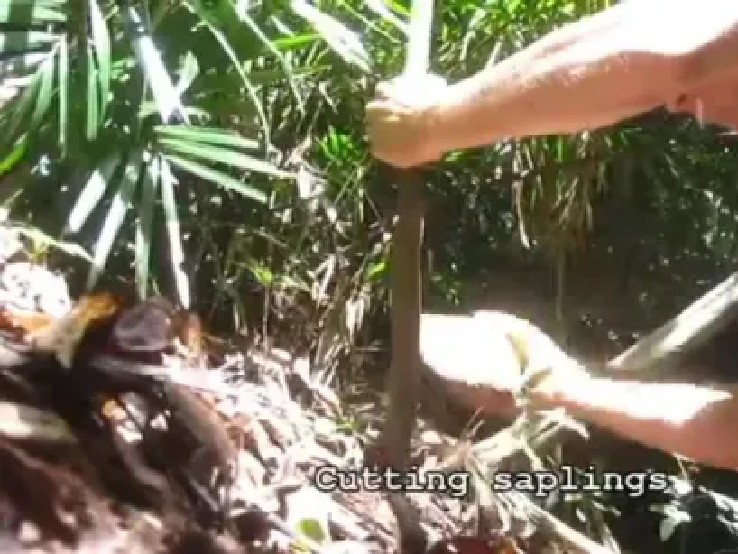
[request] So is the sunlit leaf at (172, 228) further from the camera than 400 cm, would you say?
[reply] no
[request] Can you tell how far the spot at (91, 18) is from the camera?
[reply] 279 cm
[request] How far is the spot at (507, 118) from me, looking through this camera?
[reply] 255 cm
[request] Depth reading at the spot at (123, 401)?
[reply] 261 cm
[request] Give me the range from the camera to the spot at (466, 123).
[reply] 259 cm
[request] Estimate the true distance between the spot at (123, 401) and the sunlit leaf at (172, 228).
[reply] 30 cm
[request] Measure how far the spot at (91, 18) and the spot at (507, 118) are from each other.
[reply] 55 cm
